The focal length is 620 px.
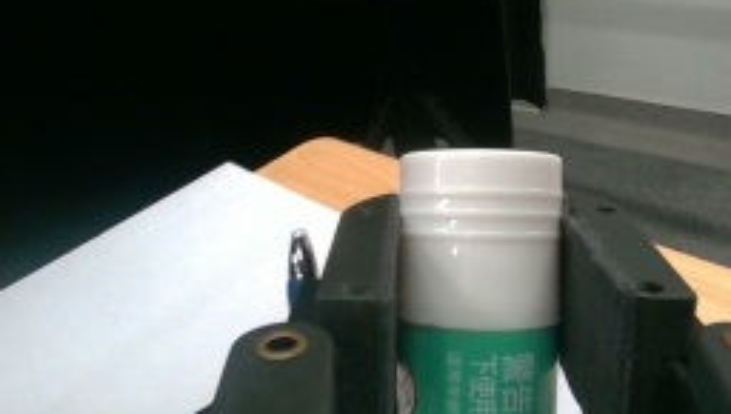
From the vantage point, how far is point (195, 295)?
41.4 cm

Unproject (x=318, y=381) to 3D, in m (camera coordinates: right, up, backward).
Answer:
(-0.005, -0.018, -0.064)

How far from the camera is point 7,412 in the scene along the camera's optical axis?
0.363m

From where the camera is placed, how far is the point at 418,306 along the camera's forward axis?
0.089m

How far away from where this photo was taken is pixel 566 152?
5.445 feet

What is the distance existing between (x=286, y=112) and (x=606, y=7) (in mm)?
945

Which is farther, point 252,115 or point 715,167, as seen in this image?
point 715,167

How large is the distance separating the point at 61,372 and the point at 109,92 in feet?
2.006

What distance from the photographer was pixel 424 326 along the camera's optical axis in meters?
0.088

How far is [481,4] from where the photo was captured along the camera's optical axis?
3.970ft

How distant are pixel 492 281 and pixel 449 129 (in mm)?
1337

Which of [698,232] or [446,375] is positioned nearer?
[446,375]

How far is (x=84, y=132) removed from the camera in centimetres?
89.6

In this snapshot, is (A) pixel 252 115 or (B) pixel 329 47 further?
(B) pixel 329 47

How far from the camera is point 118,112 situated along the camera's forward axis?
925mm

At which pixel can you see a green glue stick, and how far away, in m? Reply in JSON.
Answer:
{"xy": [475, 341], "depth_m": 0.085}

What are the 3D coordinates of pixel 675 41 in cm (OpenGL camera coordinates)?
(77.6, 41.6, -148.8)

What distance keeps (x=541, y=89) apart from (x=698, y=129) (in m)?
0.479
